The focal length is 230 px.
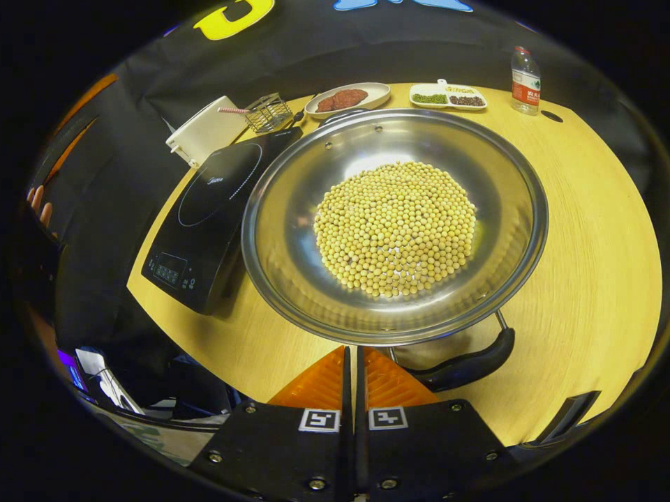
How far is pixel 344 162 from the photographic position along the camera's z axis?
24.1 centimetres

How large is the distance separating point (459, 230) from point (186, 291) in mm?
316

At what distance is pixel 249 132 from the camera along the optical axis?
0.52 meters

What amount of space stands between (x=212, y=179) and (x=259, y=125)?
214 millimetres

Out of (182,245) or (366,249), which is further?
(182,245)

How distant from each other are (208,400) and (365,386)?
902mm

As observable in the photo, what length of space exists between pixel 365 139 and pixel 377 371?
0.815 feet

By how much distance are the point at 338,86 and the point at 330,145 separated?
18.93 inches

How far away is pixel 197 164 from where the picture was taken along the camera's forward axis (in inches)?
19.11

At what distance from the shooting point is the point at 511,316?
148 mm

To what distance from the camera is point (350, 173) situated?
0.802ft

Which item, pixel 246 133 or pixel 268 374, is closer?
pixel 268 374

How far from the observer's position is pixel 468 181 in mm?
185

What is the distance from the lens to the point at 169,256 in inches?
11.37

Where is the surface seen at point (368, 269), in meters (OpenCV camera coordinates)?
(0.029, 0.019, 0.197)

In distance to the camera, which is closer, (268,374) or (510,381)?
(510,381)

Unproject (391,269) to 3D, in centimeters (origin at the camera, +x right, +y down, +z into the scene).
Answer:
(4.9, 1.8, 19.0)

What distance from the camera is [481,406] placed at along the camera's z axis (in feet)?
0.38

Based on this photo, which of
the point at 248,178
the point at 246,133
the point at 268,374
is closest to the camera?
the point at 268,374

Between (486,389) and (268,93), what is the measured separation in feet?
2.97

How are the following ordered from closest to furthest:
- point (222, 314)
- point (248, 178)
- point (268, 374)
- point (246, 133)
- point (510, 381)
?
point (510, 381)
point (268, 374)
point (222, 314)
point (248, 178)
point (246, 133)

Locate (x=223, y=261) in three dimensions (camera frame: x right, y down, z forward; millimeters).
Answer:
(-130, 13, 240)

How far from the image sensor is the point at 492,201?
6.37 inches
